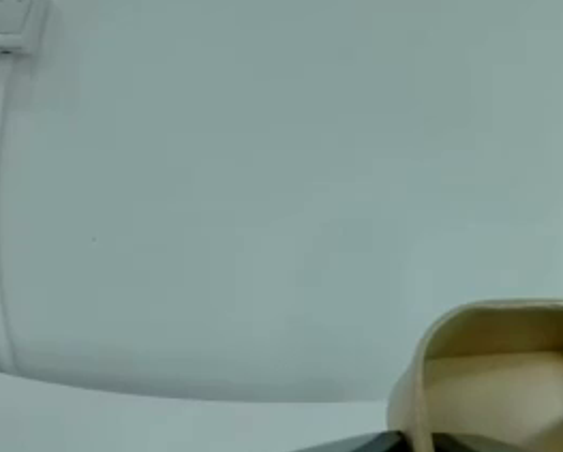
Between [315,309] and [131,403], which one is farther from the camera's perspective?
[315,309]

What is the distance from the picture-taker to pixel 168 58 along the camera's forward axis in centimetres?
43.4

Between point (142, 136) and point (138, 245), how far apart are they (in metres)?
0.146

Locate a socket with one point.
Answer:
(11,20)

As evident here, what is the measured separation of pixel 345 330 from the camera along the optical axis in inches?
21.85

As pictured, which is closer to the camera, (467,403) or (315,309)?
(467,403)

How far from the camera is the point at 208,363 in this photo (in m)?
0.527

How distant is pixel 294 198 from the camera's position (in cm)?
49.5

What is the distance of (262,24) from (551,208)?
0.699 m

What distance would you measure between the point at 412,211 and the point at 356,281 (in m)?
0.158

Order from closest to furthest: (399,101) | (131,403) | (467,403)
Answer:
1. (467,403)
2. (131,403)
3. (399,101)

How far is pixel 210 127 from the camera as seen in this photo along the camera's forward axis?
461 mm

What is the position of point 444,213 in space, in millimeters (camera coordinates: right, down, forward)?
(289, -30, 536)

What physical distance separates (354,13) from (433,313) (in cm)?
55.5

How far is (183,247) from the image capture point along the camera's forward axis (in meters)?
0.487

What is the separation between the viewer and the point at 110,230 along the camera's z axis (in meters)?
0.468

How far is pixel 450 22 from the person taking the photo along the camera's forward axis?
1.510 ft

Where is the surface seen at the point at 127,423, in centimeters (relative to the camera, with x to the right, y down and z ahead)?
(-22.1, 24.4, 39.5)
